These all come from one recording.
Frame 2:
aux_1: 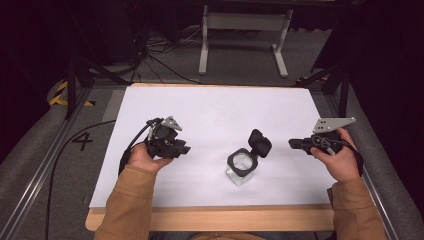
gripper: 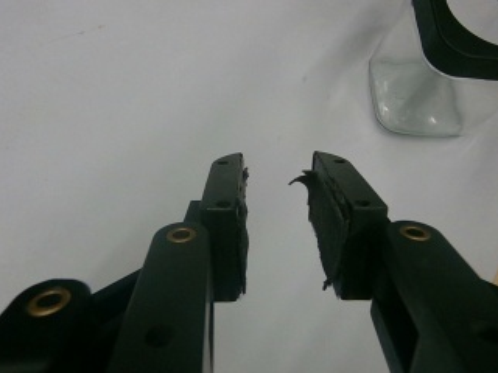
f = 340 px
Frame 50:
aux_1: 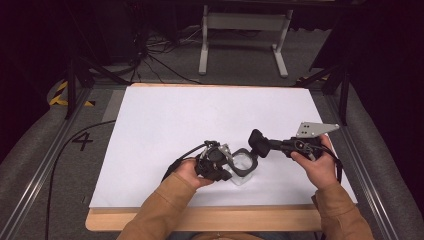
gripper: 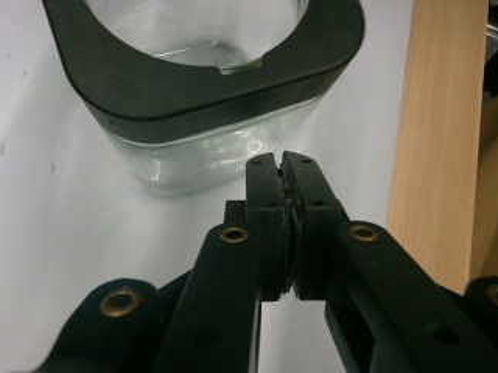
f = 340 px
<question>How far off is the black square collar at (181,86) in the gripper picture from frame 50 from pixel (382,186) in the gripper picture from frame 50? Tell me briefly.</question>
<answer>Around 12.7 cm.</answer>
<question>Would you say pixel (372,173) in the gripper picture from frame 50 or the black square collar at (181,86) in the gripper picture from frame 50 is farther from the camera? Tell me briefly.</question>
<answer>That's pixel (372,173) in the gripper picture from frame 50.</answer>
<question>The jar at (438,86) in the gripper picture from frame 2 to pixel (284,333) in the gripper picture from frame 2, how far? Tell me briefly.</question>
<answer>Just about 20.3 cm.</answer>
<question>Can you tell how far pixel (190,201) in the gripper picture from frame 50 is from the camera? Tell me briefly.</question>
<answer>The depth is 15.0 cm.</answer>
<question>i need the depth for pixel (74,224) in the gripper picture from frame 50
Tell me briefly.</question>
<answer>Close to 14.0 cm.</answer>
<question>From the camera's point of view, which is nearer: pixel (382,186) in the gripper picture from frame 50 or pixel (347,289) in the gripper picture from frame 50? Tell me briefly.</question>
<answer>The nearer one is pixel (347,289) in the gripper picture from frame 50.</answer>
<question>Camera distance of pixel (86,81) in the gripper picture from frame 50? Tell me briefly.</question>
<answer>Close to 7.0 cm.</answer>
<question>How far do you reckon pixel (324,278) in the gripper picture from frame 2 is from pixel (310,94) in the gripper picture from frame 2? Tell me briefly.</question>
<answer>Roughly 12.9 cm in a straight line.</answer>
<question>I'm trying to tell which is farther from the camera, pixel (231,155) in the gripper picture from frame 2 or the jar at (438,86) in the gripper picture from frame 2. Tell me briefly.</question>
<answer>The jar at (438,86) in the gripper picture from frame 2 is the more distant one.</answer>
